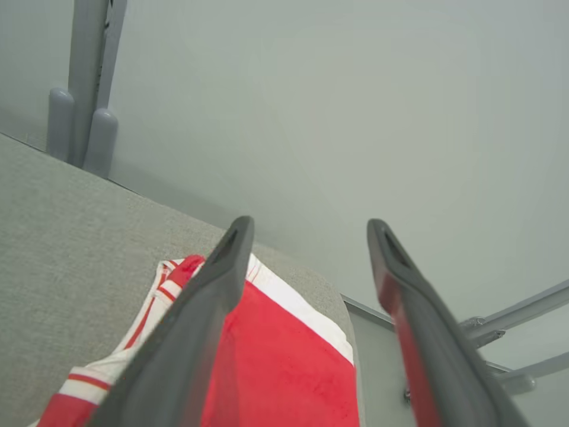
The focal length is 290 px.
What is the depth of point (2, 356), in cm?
15.4
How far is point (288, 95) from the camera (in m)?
0.457
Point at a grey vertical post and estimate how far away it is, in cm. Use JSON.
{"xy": [82, 46], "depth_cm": 40.9}
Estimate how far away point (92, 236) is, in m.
0.229
